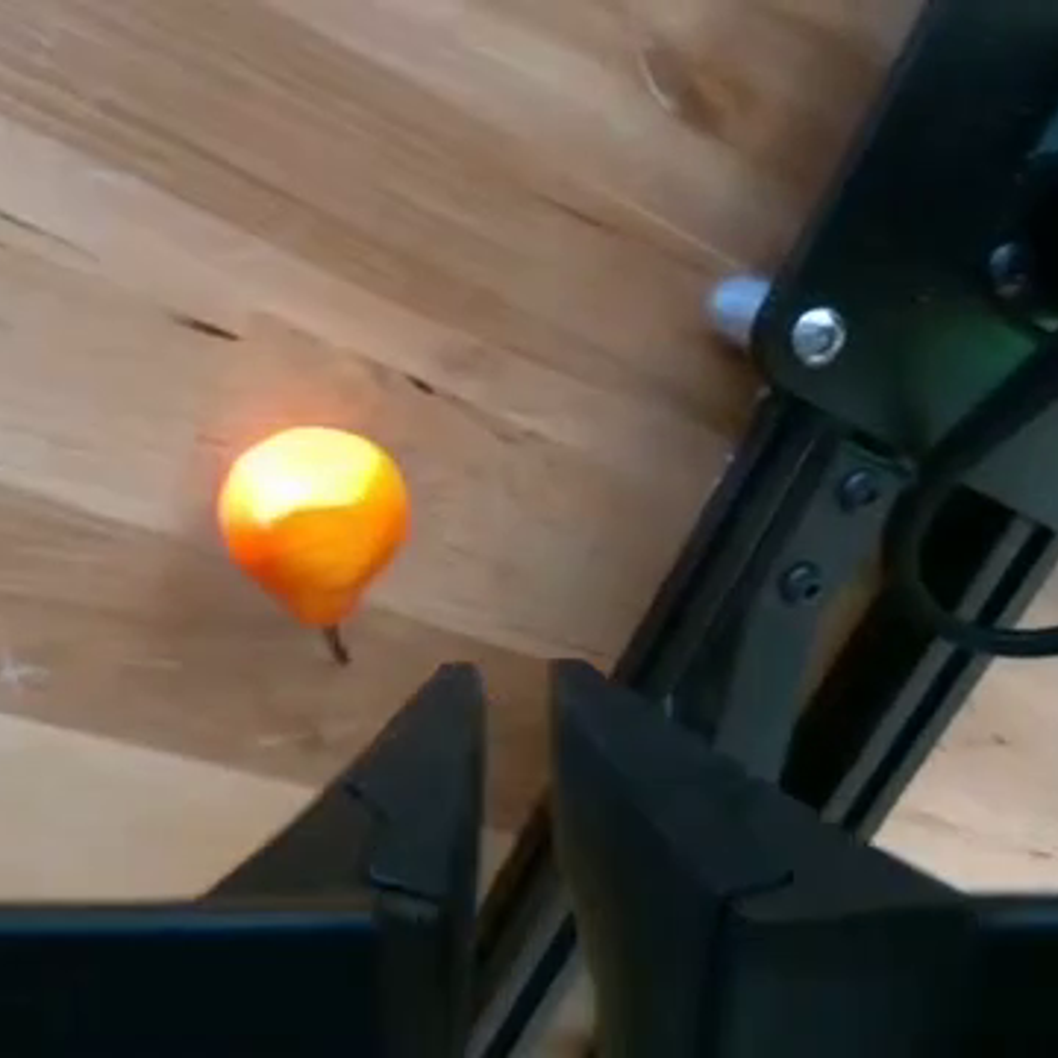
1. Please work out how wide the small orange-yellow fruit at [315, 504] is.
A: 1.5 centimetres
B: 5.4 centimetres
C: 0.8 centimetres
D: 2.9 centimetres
D: 2.9 centimetres
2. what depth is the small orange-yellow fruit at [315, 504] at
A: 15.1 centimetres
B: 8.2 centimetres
A: 15.1 centimetres
